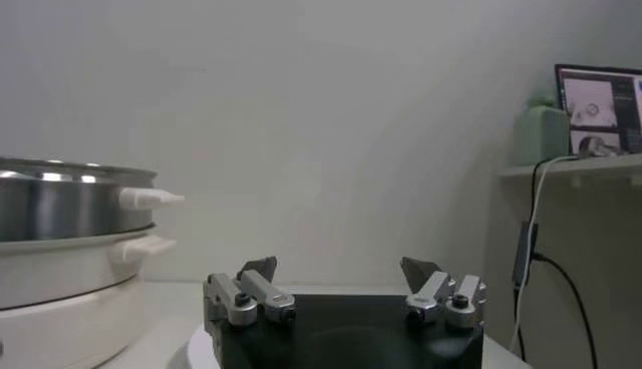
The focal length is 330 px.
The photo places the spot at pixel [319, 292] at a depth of 69.0cm.
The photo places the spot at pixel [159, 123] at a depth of 70.5cm.
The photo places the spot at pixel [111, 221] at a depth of 35.1cm.
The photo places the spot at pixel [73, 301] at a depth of 32.0cm.
